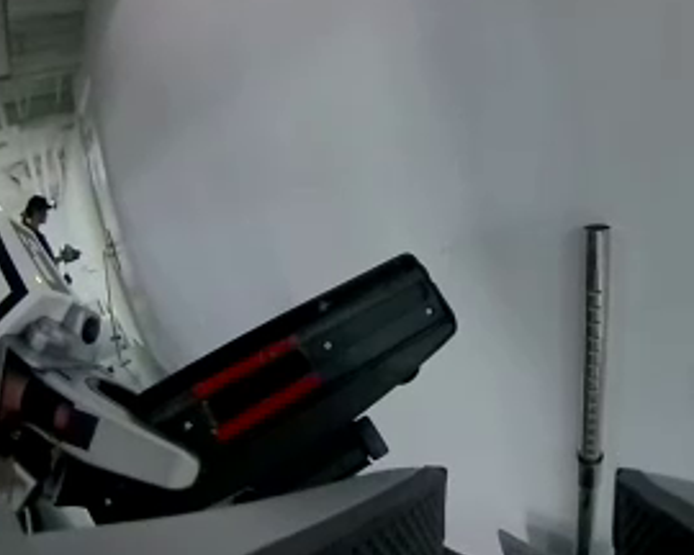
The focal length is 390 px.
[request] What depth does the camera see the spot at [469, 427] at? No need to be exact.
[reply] Roughly 67 centimeters
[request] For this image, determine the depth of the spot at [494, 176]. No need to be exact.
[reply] Roughly 46 centimeters
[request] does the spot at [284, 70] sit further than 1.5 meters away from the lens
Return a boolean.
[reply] False
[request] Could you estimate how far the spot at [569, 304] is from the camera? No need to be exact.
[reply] Roughly 43 centimeters
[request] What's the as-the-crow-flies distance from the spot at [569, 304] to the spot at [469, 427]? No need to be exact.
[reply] Roughly 35 centimeters
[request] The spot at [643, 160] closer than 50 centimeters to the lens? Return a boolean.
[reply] True
